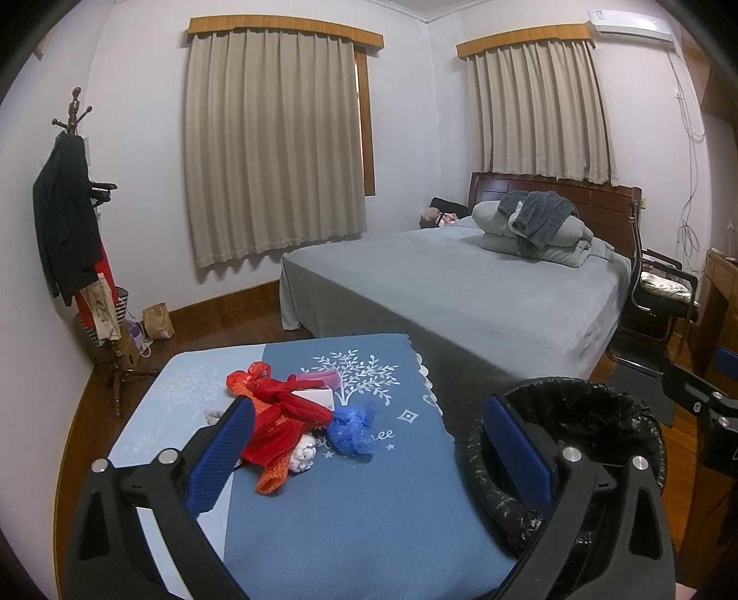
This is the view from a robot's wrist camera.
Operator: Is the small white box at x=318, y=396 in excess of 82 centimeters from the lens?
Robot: No
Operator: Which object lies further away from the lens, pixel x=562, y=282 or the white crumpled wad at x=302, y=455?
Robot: Pixel x=562, y=282
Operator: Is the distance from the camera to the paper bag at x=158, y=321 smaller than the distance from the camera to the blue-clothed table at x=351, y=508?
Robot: No
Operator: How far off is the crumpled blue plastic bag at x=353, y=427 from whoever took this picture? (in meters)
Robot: 0.357 meters
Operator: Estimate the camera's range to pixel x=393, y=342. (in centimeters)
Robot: 62.9 centimeters
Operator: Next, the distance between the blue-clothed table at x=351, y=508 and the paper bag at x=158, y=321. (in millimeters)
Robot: 2104 millimeters
